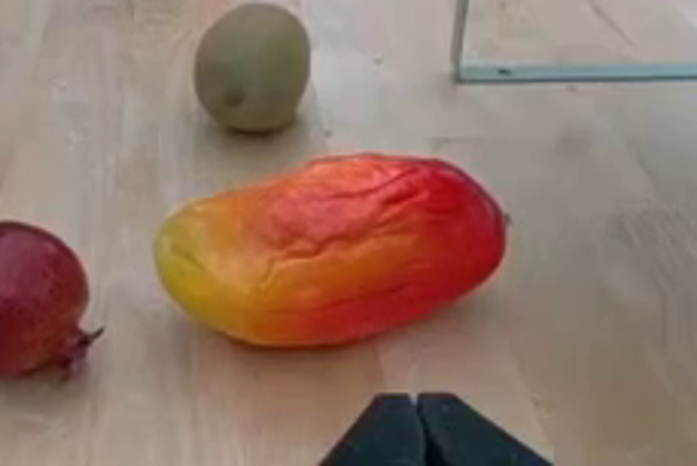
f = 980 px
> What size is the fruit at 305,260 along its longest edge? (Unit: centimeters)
11.3 cm
